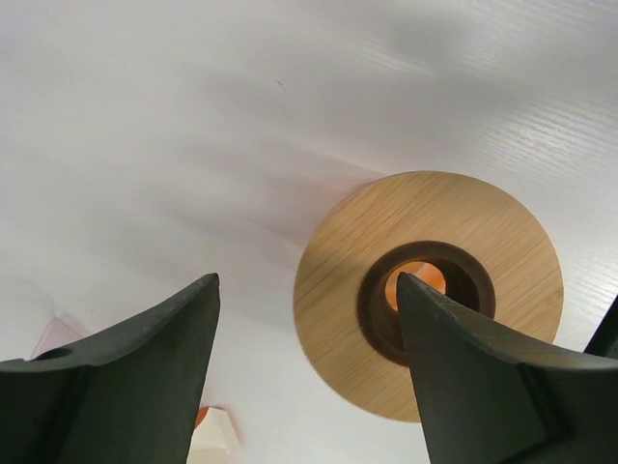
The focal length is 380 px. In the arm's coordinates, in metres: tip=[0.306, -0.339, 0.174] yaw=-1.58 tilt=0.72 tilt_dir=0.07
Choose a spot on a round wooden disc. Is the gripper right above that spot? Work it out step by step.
Round wooden disc: at (462, 212)
Spot straight below the gripper: (311, 267)
Gap right in the picture ≈ 0.065 m
Gap up in the picture ≈ 0.025 m
Picture right, in the arm's axes = (cos(yaw), sin(yaw)) = (cos(-1.58), sin(-1.58)) = (-0.009, -1.000)
Picture up, in the arm's axes = (-sin(yaw), cos(yaw)) = (1.000, -0.009)
Move = gap right * picture right + gap up * picture up = 0.065 * (-0.009, -1.000) + 0.025 * (1.000, -0.009) = (0.024, -0.065) m
Target = tip + move = (0.306, -0.339) + (0.024, -0.065) = (0.330, -0.404) m
Length of the move = sqrt(0.024^2 + (-0.065)^2) = 0.069 m
Lined up (within 0.02 m)? 0.069 >= 0.02, so no
